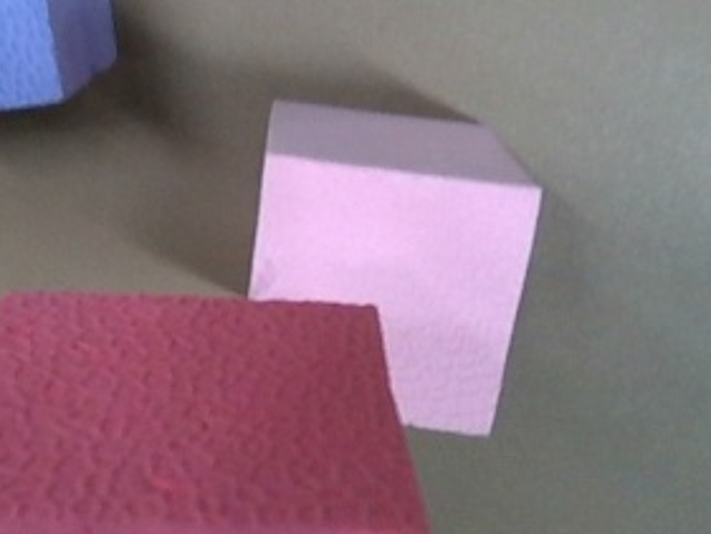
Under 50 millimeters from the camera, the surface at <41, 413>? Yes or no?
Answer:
No
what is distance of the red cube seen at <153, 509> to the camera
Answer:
101 millimeters
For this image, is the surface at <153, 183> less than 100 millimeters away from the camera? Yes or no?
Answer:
No
